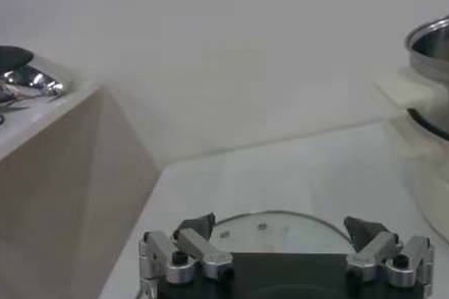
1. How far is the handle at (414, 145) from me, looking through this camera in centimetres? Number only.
34.3
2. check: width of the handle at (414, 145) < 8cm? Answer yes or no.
Yes.
